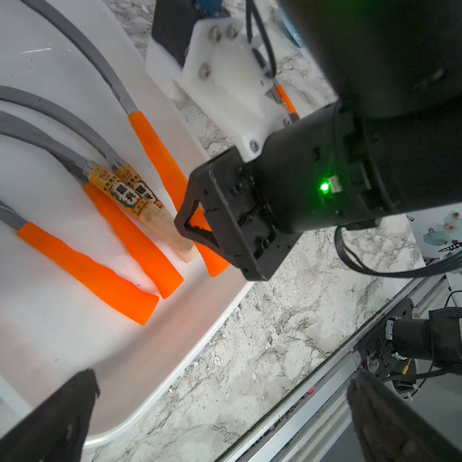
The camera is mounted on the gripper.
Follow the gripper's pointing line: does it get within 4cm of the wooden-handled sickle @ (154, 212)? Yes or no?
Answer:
no
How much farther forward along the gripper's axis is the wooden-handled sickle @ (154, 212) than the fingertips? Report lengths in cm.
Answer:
19.5cm
